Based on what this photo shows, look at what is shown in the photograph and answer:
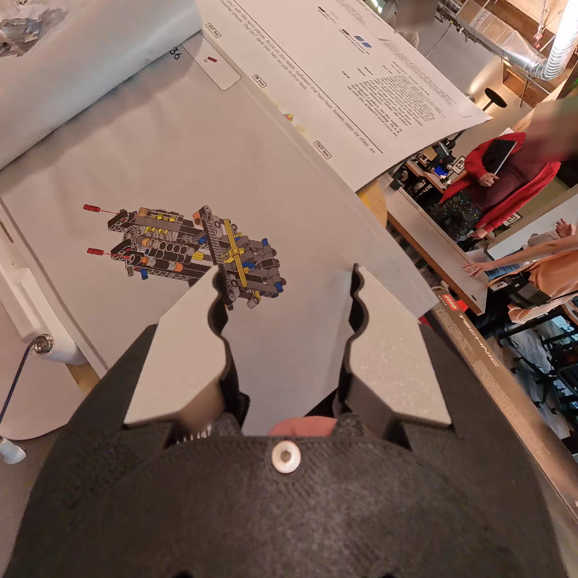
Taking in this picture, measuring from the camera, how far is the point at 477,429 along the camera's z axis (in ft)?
0.191

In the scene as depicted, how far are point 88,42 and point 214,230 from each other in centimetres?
13.9

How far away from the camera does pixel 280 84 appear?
0.174 m

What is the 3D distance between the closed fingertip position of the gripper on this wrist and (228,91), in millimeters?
130

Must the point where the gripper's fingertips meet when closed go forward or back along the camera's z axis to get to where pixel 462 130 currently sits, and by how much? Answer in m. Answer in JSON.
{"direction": "forward", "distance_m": 0.063}

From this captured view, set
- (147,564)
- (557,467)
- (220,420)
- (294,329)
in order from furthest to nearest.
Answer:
(557,467) > (294,329) > (220,420) > (147,564)

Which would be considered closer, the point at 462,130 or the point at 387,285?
the point at 387,285

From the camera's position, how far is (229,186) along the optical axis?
0.157 metres

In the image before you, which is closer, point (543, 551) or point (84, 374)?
point (543, 551)

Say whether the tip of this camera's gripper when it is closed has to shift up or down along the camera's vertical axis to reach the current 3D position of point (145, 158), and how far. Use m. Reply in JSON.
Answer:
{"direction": "up", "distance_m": 0.073}

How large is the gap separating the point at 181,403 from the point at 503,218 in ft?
8.561

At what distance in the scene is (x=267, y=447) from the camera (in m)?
0.051

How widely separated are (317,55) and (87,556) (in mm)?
281

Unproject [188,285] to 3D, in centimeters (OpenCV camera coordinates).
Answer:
(-6.2, -0.2, 15.0)

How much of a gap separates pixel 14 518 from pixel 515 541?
1.127ft

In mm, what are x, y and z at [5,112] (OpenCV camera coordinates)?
(-173, -108, 148)

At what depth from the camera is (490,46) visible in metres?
4.448

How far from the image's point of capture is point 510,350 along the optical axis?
332.0 cm

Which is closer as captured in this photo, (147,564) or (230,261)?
(147,564)

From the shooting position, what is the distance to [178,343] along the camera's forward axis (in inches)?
3.17

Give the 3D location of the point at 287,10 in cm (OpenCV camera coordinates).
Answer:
(-0.1, -23.8, 20.7)

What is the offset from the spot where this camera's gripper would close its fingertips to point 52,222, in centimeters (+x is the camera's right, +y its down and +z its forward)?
(-15.4, -2.8, 0.5)

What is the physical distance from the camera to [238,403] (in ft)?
0.473

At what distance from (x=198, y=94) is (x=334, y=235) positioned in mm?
137

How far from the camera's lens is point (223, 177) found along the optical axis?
15.8 cm

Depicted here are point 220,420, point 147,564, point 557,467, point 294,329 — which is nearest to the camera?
point 147,564

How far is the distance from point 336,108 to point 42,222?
21.5 cm
